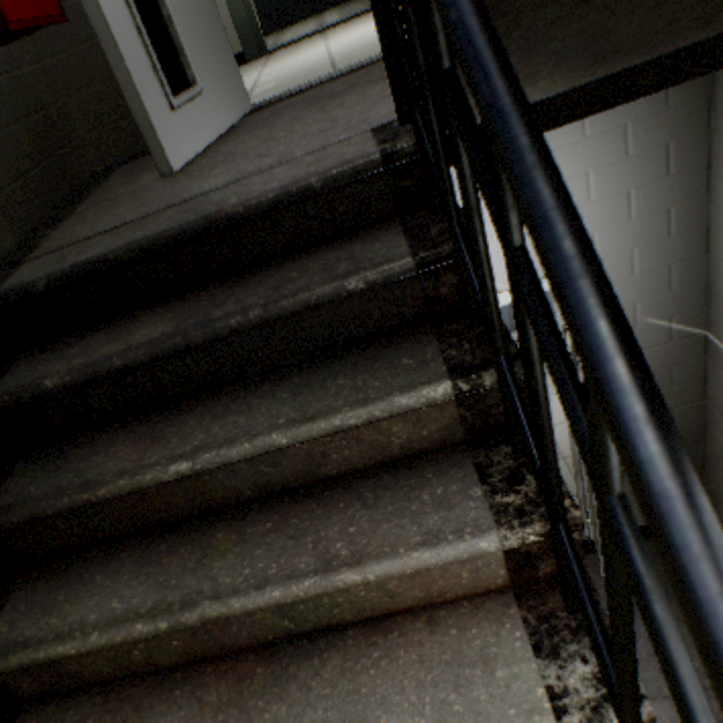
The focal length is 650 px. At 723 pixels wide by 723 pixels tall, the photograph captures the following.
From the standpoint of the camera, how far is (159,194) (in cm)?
235

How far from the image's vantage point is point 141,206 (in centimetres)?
227

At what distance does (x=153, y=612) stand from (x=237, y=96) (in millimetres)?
2590

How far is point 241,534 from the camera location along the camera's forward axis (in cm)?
145

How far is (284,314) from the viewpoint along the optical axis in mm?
1631

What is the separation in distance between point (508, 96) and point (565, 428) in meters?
5.76

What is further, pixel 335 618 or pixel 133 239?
pixel 133 239

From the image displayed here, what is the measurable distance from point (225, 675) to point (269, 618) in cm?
17

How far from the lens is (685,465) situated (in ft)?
1.68

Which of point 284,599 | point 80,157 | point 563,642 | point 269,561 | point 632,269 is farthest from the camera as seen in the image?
point 632,269

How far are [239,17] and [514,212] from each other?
6090 millimetres

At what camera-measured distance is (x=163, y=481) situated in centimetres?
147

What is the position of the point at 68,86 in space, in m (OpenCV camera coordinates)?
(-1.43, -1.28, 3.32)

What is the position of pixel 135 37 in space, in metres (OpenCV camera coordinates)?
(-0.81, -1.11, 2.49)

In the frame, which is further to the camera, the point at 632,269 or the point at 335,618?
the point at 632,269

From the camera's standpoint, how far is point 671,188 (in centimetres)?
379

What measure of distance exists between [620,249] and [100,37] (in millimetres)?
2828

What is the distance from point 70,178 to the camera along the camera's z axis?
3134 millimetres

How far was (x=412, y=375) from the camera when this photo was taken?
1485 millimetres

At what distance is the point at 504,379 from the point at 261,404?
1.97 ft

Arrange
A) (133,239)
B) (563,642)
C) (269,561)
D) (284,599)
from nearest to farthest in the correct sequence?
(563,642) < (284,599) < (269,561) < (133,239)

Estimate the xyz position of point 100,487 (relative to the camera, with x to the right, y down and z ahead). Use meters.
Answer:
(-0.62, 0.30, 1.47)

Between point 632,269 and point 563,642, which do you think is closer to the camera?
point 563,642
